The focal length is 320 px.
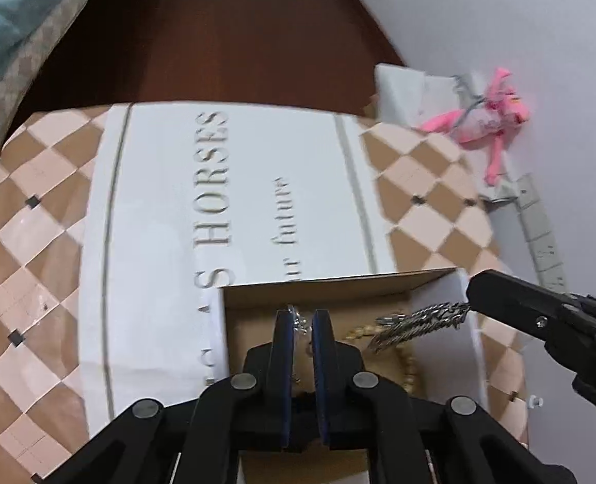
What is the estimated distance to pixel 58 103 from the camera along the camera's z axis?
2.356 feet

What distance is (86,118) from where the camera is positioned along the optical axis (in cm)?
25.1

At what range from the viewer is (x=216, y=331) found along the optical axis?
15.6 cm

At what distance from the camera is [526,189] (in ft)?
2.27

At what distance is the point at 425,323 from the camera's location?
14.4 cm

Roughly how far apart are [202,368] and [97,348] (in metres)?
0.08

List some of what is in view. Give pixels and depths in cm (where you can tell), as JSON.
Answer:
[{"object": "open cardboard box", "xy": [348, 286], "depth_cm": 20.6}, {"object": "thin silver chain", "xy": [299, 322]}, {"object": "beaded bracelet", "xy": [405, 361]}]

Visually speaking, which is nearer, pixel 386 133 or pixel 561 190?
pixel 386 133

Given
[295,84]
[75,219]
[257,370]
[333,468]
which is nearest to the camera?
[257,370]

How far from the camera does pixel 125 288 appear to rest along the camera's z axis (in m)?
0.21

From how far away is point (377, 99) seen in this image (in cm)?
83.3

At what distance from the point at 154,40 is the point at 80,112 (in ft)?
3.12

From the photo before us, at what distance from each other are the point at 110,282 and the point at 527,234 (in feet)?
3.01

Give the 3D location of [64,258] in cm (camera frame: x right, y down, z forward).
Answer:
(-18.7, 1.4, 20.3)

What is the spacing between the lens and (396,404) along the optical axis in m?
0.07

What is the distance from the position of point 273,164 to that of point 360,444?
25.7 centimetres

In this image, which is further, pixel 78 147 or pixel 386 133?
pixel 386 133

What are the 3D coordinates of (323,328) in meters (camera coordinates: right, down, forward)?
(0.009, 0.030, 0.106)
